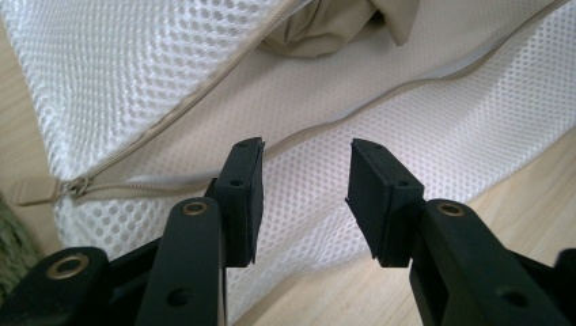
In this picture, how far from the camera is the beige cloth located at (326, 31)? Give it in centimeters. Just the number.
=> 16.8
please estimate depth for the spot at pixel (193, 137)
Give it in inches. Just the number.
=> 6.4
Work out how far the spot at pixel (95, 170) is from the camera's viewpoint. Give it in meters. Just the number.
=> 0.129
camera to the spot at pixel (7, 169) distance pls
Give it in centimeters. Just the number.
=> 15.2
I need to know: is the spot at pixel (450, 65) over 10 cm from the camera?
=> Yes
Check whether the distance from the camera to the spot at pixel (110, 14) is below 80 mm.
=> No
